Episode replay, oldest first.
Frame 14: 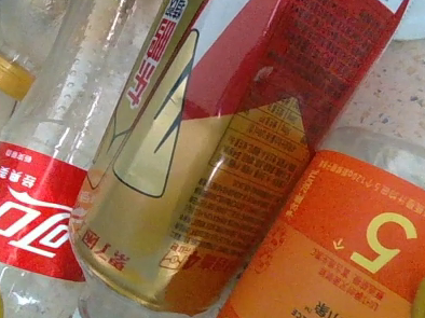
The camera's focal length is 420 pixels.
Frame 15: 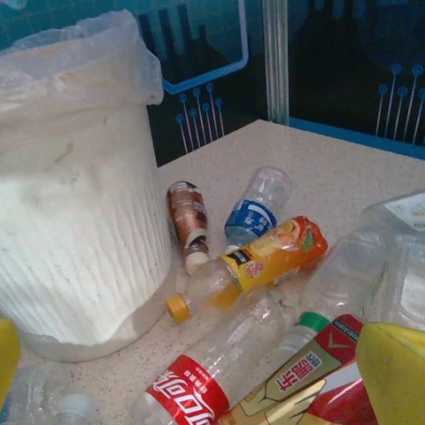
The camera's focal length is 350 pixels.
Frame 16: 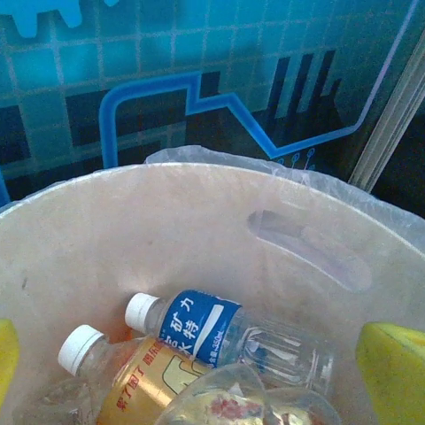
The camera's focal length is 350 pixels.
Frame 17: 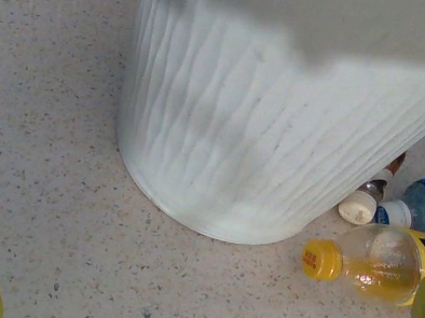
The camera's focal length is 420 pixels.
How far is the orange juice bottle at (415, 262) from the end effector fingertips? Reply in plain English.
The gap is 28.7 centimeters.
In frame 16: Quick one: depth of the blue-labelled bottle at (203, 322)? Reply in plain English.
Depth: 23.8 centimeters.
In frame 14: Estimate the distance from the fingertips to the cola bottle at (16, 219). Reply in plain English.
Looks like 10.3 centimeters.
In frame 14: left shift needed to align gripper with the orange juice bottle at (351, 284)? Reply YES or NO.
NO.
